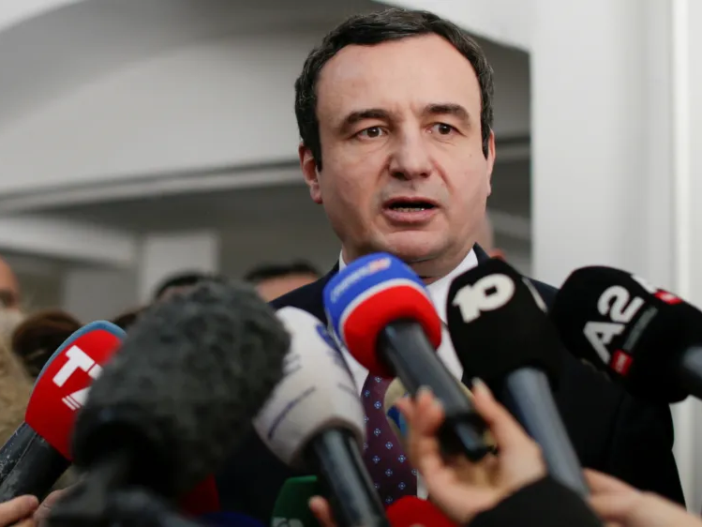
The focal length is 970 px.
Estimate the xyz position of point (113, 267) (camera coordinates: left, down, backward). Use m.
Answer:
(1.13, 0.02, -4.56)

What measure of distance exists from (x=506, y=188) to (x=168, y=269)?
1606mm

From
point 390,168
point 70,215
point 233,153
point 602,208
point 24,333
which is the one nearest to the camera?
point 390,168

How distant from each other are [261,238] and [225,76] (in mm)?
2225

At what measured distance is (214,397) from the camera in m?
0.55

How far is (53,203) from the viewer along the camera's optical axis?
3376 millimetres

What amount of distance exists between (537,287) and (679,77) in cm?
68

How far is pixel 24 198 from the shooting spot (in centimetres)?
339

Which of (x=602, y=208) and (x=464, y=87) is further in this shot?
(x=602, y=208)

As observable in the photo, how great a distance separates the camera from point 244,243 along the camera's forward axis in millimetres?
5153

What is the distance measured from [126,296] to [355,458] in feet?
13.6

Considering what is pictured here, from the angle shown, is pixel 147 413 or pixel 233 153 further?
pixel 233 153

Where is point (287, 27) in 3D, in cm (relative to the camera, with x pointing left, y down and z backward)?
(18, -66, -270)

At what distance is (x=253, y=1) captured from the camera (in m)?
2.59

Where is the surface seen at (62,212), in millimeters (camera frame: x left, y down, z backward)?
(1145, -203, -3799)

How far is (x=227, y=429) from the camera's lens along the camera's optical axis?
0.57 metres

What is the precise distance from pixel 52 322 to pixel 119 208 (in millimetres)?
2464

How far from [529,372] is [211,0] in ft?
7.12

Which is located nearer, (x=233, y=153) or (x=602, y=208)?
(x=602, y=208)

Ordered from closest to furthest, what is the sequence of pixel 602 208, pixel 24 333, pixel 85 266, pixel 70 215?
1. pixel 24 333
2. pixel 602 208
3. pixel 70 215
4. pixel 85 266

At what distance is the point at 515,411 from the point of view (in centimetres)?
66

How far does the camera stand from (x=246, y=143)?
285cm

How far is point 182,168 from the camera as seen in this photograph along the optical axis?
2.98 metres
